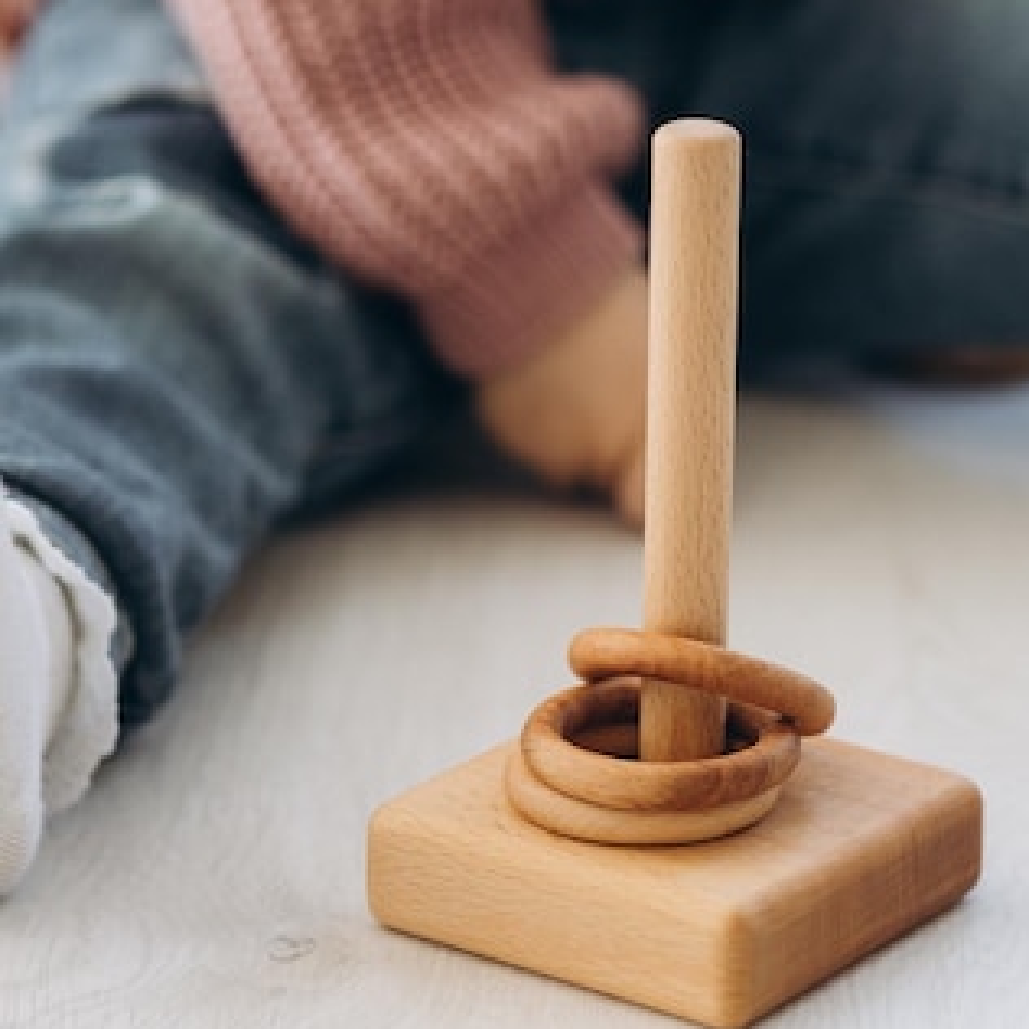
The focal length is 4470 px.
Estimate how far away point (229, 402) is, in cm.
97.2
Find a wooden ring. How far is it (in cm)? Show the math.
Position in the image: (652, 779)
Endpoints: (522, 744), (792, 770)
Apparent size = √((792 - 522)² + (770 - 744)²) = 271 px
Actual size ≈ 4.7 cm
Distance from the camera = focal length · actual size / apparent size = 4470 · 4.7 / 271 = 77.5 cm
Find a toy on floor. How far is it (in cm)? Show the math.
Position in the image: (682, 737)
Endpoints: (669, 1011), (708, 125)
Apparent size = √((708 - 669)² + (1011 - 125)²) = 887 px
Actual size ≈ 15.5 cm
Distance from the camera = focal length · actual size / apparent size = 4470 · 15.5 / 887 = 78.1 cm
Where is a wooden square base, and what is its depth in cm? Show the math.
Position in the image: (682, 897)
Endpoints: (369, 897), (975, 871)
Apparent size = √((975 - 369)² + (897 - 871)²) = 607 px
Actual size ≈ 10.6 cm
Distance from the camera = focal length · actual size / apparent size = 4470 · 10.6 / 607 = 78.1 cm
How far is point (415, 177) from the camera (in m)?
1.01
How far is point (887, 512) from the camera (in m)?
1.07
